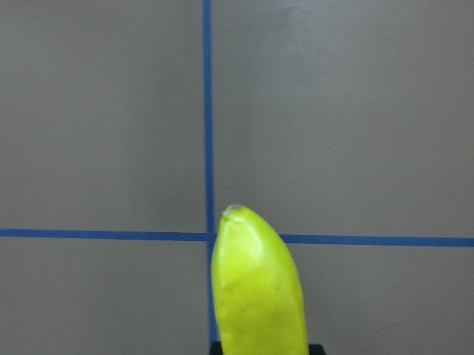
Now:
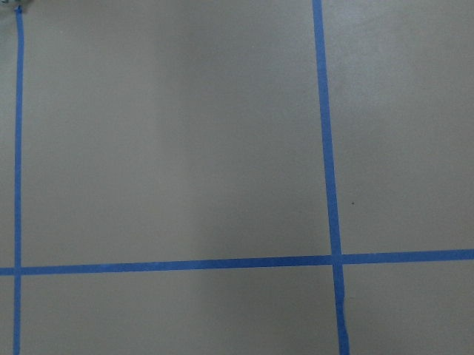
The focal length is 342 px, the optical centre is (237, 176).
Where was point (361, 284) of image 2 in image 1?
hidden
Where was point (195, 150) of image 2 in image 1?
[135, 123]
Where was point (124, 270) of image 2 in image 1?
[65, 235]
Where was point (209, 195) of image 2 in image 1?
[148, 168]
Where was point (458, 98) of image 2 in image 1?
[384, 90]
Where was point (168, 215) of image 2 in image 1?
[108, 185]
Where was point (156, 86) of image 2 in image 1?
[98, 53]
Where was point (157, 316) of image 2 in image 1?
[97, 279]
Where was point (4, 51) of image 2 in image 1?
out of view
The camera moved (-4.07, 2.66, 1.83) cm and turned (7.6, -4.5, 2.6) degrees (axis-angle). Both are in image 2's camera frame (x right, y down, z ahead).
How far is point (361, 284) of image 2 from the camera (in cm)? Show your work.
Match in image 1: hidden, so can't triangulate
Estimated depth ≈ 34.6 cm
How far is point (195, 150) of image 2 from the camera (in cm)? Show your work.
Match in image 1: (135, 123)
Lens distortion: small
With the camera's turn undone = (135, 123) rotated by (-7.6, 4.5, -2.6) degrees = (163, 173)
Shift in x = 163 - 195 = -32 px
Pixels from centre = 163 - 237 = -74 px
Depth = (focal length × move right - pixels from centre × move ahead) / shift = (342 × (-4.07) - (-74) × 1.83) / (-32) = (-1391.94 - (-135.42)) / (-32) = -1256.52 / (-32) = 39.3 cm
